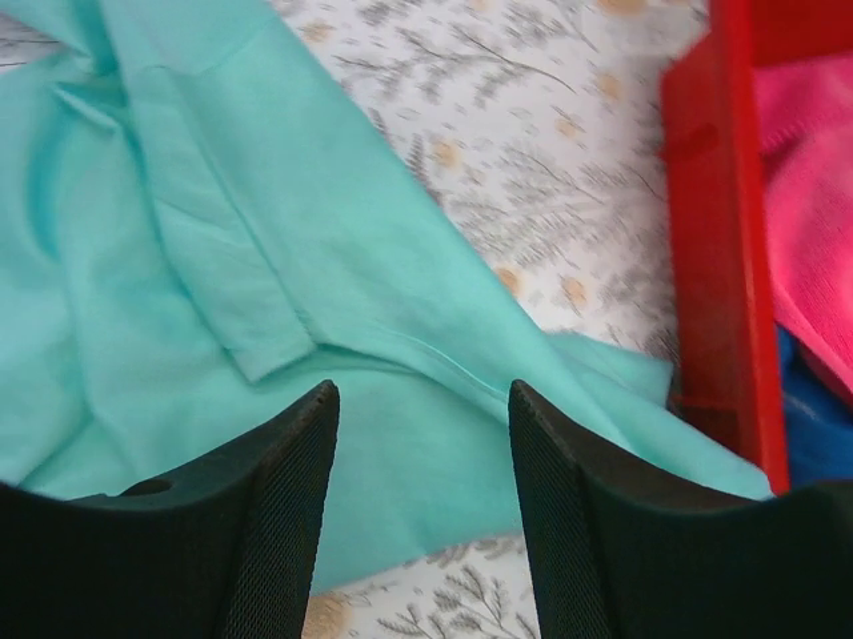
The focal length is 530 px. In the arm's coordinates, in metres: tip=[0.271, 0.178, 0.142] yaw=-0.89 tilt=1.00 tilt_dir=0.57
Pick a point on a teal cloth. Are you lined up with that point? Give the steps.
Teal cloth: pixel (220, 246)
Spot straight below the gripper: (384, 389)
Gap right in the picture ≈ -0.082 m
Gap up in the picture ≈ 0.069 m
Picture right, in the arm's axes = (cos(yaw), sin(yaw)) = (cos(-0.89), sin(-0.89)) = (0.629, -0.777)
Picture up, in the arm's axes = (-sin(yaw), cos(yaw)) = (0.777, 0.629)
Move = gap right · picture right + gap up · picture up = -0.082 · (0.629, -0.777) + 0.069 · (0.777, 0.629) = (0.002, 0.107) m
Goal = tip + move = (0.271, 0.178) + (0.002, 0.107) = (0.273, 0.285) m
Length of the move = √(0.002² + 0.107²) = 0.107 m
Lined up (within 0.02 m)? 0.107 ≥ 0.02, so no
